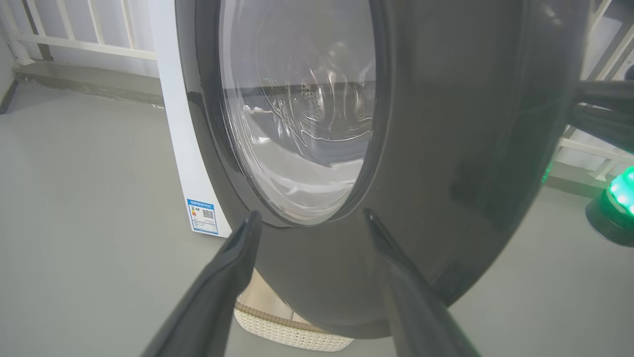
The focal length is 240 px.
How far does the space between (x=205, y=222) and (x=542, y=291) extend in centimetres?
91.0

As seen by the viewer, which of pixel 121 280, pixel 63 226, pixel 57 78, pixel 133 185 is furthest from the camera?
pixel 57 78

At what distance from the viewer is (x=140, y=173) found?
2.658ft

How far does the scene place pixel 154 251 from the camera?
590 millimetres

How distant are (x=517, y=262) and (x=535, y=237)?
18.9cm

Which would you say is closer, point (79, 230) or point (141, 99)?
point (79, 230)

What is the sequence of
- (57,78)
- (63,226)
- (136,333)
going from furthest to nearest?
(57,78) > (63,226) > (136,333)

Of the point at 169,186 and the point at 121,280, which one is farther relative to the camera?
the point at 169,186

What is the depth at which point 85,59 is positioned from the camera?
1.18 meters

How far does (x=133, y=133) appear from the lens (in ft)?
3.28

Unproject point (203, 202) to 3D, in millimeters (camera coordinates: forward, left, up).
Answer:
(568, 260, -69)

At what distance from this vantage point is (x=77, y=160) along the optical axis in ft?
2.64

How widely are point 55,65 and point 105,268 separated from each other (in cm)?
129.1

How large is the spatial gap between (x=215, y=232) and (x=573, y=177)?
159.9 centimetres

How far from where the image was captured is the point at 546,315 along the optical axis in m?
0.58

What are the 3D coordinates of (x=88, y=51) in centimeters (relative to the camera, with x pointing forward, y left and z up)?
(115.8, 112.4, 60.2)

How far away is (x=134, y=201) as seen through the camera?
710 mm

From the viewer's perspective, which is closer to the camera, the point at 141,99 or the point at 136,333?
the point at 136,333

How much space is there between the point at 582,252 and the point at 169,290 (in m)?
1.25

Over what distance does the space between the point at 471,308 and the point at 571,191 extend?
1024 mm

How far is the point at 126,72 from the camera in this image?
4.056 feet

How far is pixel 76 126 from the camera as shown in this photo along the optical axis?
959 mm

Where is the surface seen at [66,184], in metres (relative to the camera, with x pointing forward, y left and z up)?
(0.716, 0.758, -0.036)
